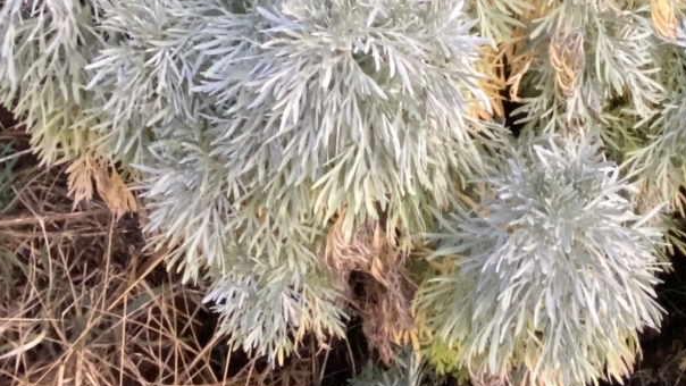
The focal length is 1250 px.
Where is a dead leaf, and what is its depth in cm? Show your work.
Pixel: (100, 182)
Edge pixels: (69, 166), (136, 209)
Apparent size = √((136 − 69)² + (209 − 166)²) = 80 px
Physical size ≈ 5.4 cm
Depth = focal length × physical size ÷ apparent size = 1250 × 5.4 ÷ 80 = 84.4 cm
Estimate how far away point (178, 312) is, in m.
1.038
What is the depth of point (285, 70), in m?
0.660
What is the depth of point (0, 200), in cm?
106.6
